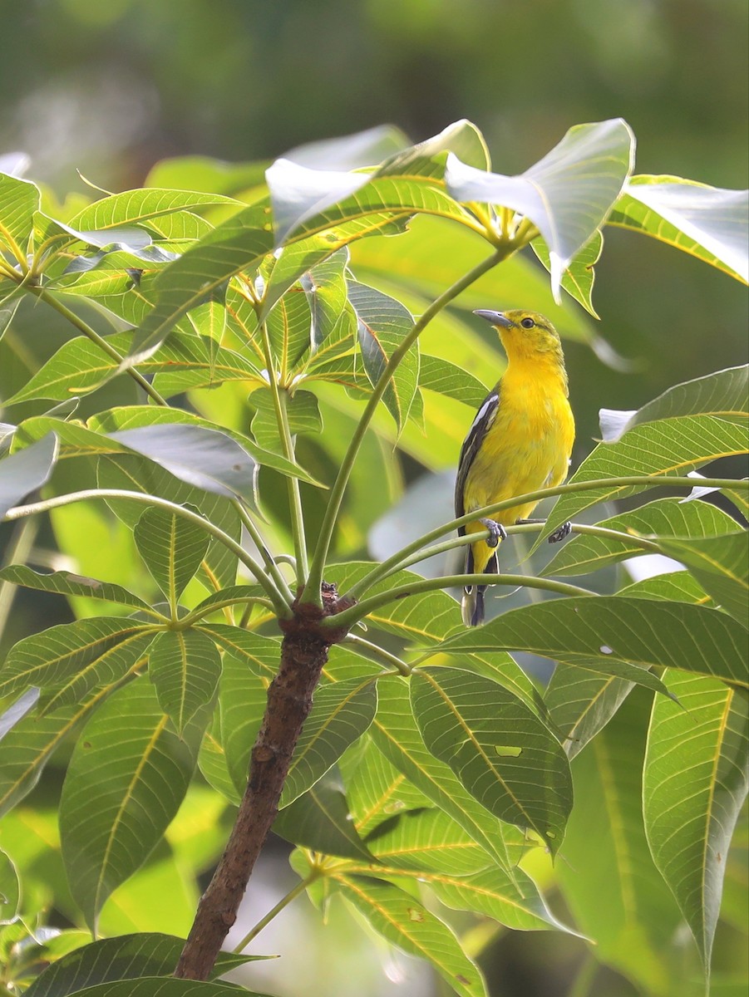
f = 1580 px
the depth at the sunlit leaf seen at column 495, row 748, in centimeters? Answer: Around 62.7cm
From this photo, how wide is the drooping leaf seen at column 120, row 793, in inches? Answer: Around 2.0in
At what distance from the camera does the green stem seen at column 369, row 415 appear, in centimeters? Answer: Around 60.6cm
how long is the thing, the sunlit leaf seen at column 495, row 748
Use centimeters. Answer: Around 8.4cm
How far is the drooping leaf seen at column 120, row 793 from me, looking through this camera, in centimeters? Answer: Around 68.4cm
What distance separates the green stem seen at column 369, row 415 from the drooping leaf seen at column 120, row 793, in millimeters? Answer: Around 208mm
